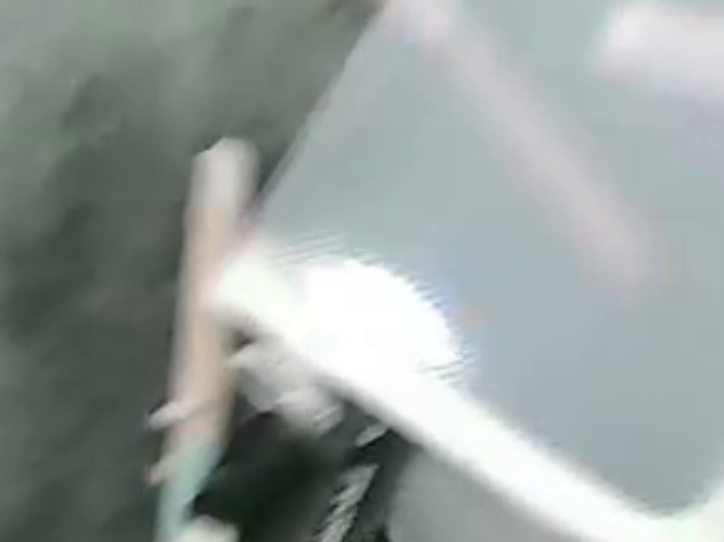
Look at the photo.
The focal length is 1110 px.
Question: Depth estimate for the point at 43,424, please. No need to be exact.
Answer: Its depth is about 27 cm.

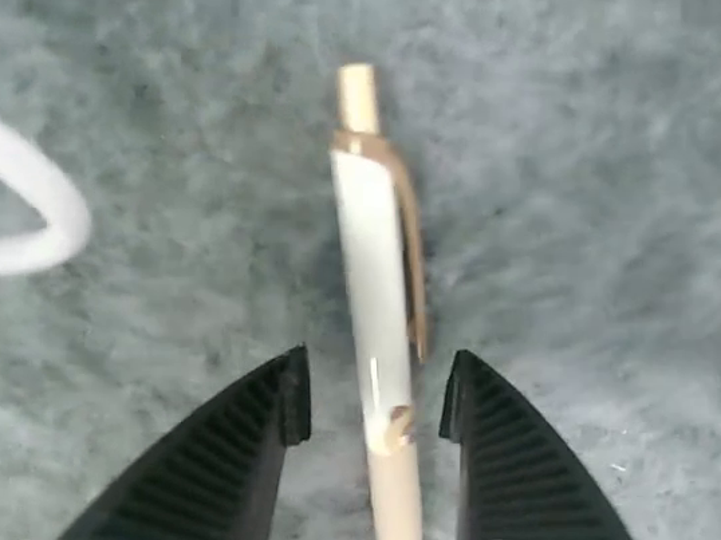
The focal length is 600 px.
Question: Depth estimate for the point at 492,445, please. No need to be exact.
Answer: Its depth is about 10 cm.

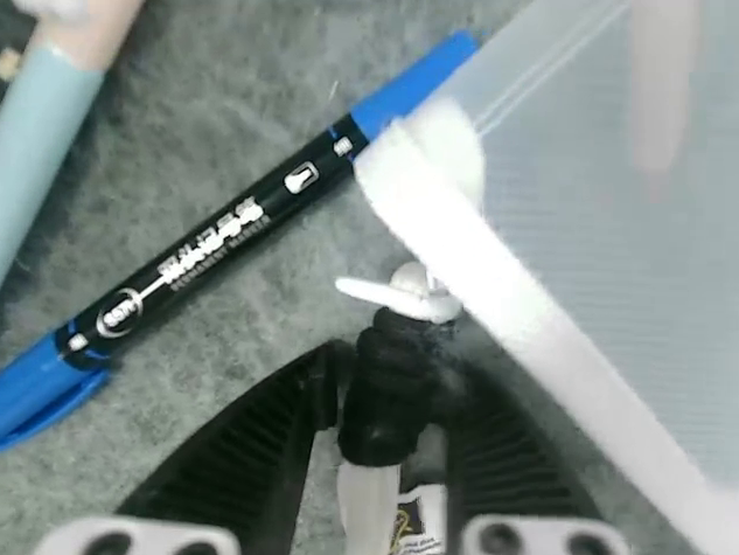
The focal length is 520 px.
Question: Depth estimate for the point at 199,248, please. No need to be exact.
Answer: Its depth is about 10 cm.

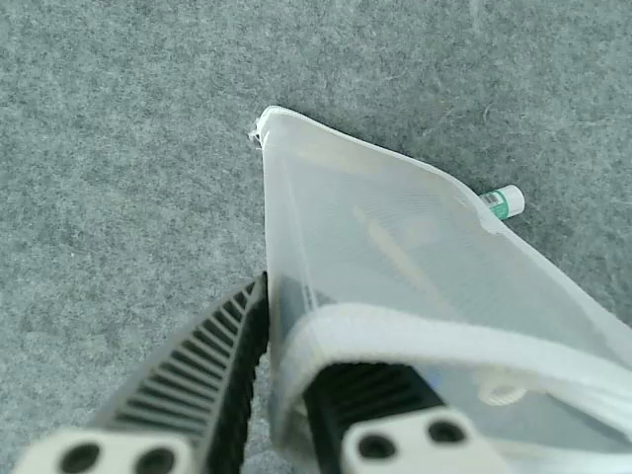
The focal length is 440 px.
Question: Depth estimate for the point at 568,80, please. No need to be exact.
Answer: Its depth is about 32 cm.

